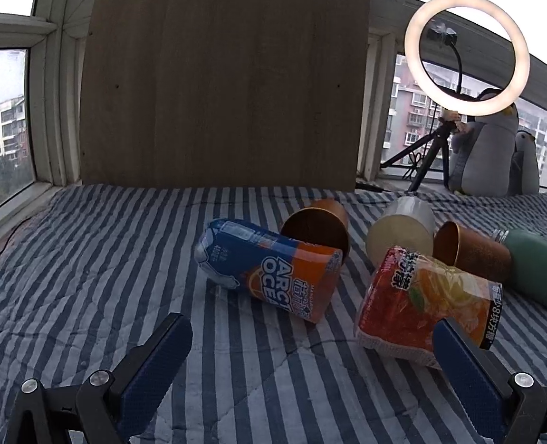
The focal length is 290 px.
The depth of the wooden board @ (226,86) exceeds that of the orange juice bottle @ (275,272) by 9.6 inches.
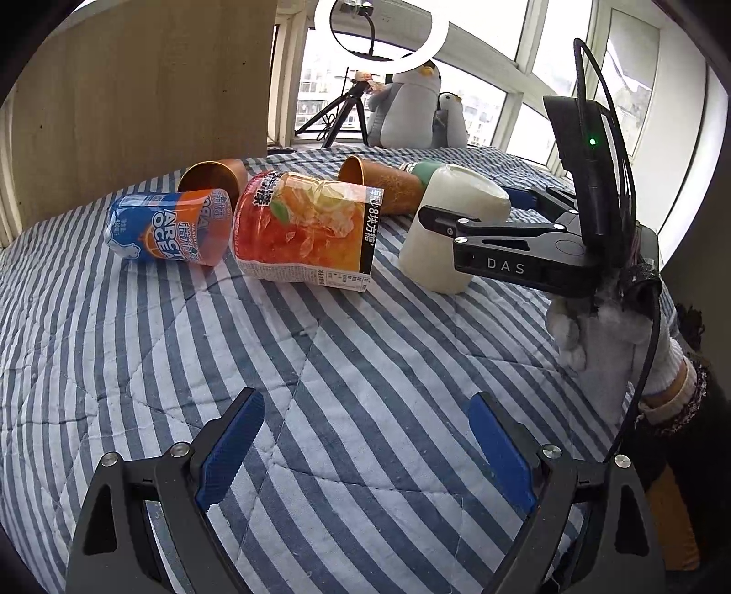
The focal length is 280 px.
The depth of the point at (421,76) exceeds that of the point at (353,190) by 12.7 inches.
